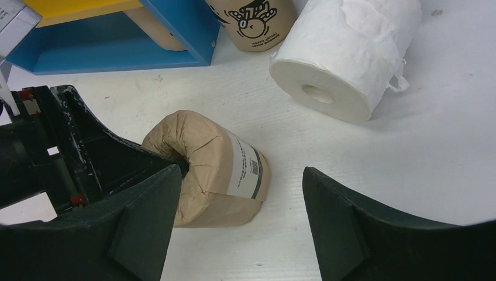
Q: If you read the image row by row starting at the bottom edge, which of the printed tan roll at pixel <226, 181> or the white roll at pixel <338, 61> comes up first?
A: The printed tan roll.
Q: To move the white roll at pixel <338, 61> onto the spot of the printed tan roll at pixel <226, 181> by the shortest path, which way does it go in the image, left or right?
A: Left.
Q: If a person described the white roll at pixel <338, 61> as being to the left of the printed tan roll at pixel <226, 181> here, did they get it right?
A: No.
